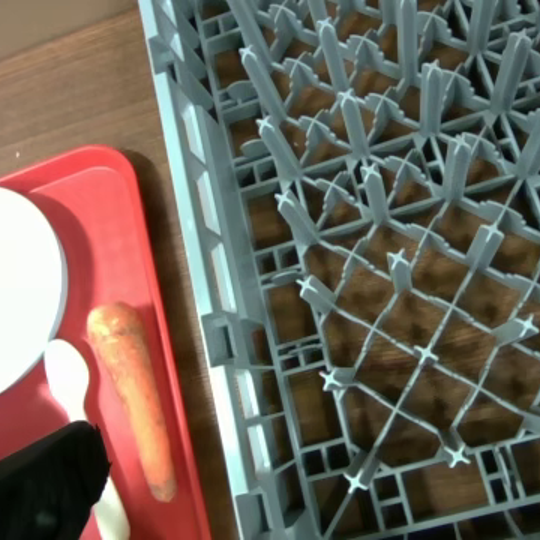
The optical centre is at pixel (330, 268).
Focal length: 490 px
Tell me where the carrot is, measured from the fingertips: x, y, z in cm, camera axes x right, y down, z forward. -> (-15.1, 0.8, 25.0)
